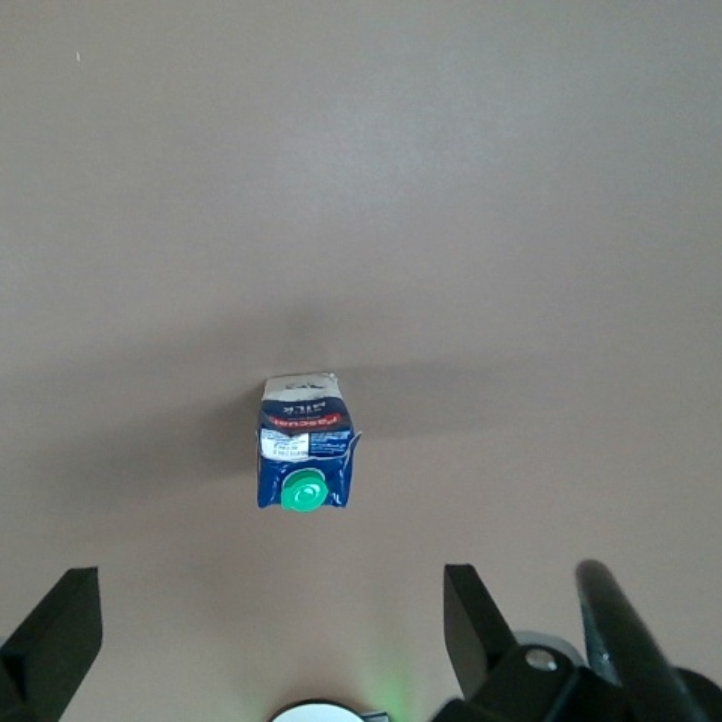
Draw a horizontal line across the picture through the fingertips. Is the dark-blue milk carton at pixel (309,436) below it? no
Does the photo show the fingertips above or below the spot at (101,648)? above
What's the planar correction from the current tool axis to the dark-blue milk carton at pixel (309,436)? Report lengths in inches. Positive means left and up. [-0.5, -0.9]
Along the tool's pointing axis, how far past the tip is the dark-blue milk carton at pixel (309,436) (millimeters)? 255
